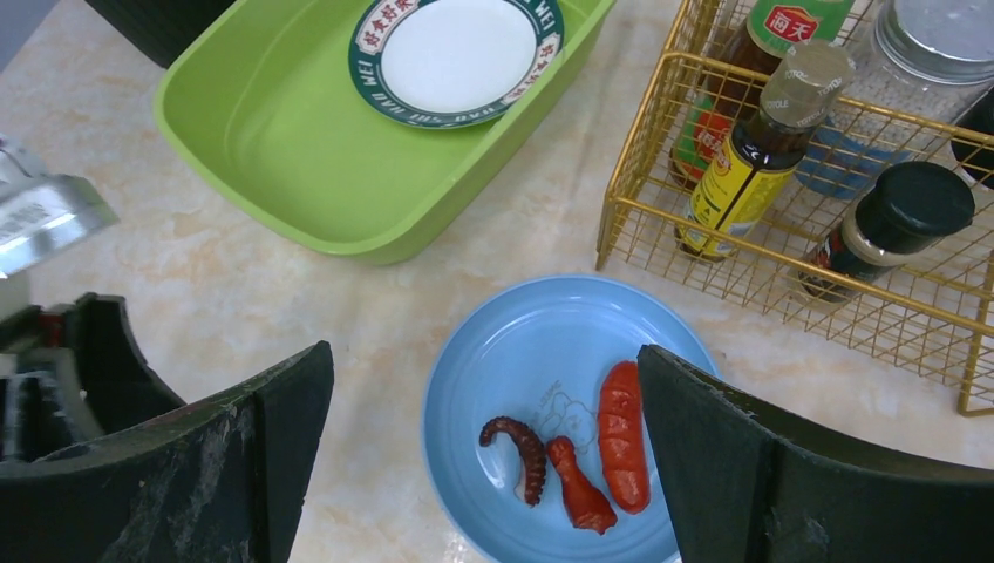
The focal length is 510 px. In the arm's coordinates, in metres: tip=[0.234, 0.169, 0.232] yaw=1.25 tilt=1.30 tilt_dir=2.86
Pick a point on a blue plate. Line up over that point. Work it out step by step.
Blue plate: at (529, 354)
Going straight down, the gripper lands at: (528, 443)
Error right in the image ~ 0.001 m
Error up in the image ~ 0.064 m
Image right, in the arm's axes = (cos(yaw), sin(yaw)) = (cos(1.25), sin(1.25)) = (0.315, 0.949)
Image up, in the arm's axes = (-sin(yaw), cos(yaw)) = (-0.949, 0.315)
Move = error right * image right + error up * image up = 0.001 * (0.315, 0.949) + 0.064 * (-0.949, 0.315) = (-0.060, 0.021) m
New position = tip + move = (0.234, 0.169) + (-0.060, 0.021) = (0.174, 0.190) m
Distance to move = sqrt((-0.060)**2 + 0.021**2) = 0.064 m
Lined up before the move (within 0.02 m)? 0.064 >= 0.02, so no
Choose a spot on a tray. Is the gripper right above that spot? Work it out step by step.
Tray: at (356, 182)
Going straight down, the gripper lands at: (528, 443)
Error right in the image ~ -0.146 m
Error up in the image ~ 0.223 m
Image right, in the arm's axes = (cos(yaw), sin(yaw)) = (cos(1.25), sin(1.25)) = (0.315, 0.949)
Image up, in the arm's axes = (-sin(yaw), cos(yaw)) = (-0.949, 0.315)
Move = error right * image right + error up * image up = -0.146 * (0.315, 0.949) + 0.223 * (-0.949, 0.315) = (-0.258, -0.068) m
New position = tip + move = (0.234, 0.169) + (-0.258, -0.068) = (-0.024, 0.101) m
Distance to move = sqrt((-0.258)**2 + (-0.068)**2) = 0.267 m
Lined up (within 0.02 m)? 0.267 >= 0.02, so no
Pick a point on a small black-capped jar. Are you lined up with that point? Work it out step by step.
Small black-capped jar: at (916, 208)
Going straight down, the gripper lands at: (528, 443)
Error right in the image ~ 0.191 m
Error up in the image ~ 0.086 m
Image right, in the arm's axes = (cos(yaw), sin(yaw)) = (cos(1.25), sin(1.25)) = (0.315, 0.949)
Image up, in the arm's axes = (-sin(yaw), cos(yaw)) = (-0.949, 0.315)
Move = error right * image right + error up * image up = 0.191 * (0.315, 0.949) + 0.086 * (-0.949, 0.315) = (-0.021, 0.208) m
New position = tip + move = (0.234, 0.169) + (-0.021, 0.208) = (0.213, 0.377) m
Distance to move = sqrt((-0.021)**2 + 0.208**2) = 0.209 m
Lined up (within 0.02 m)? 0.209 >= 0.02, so no
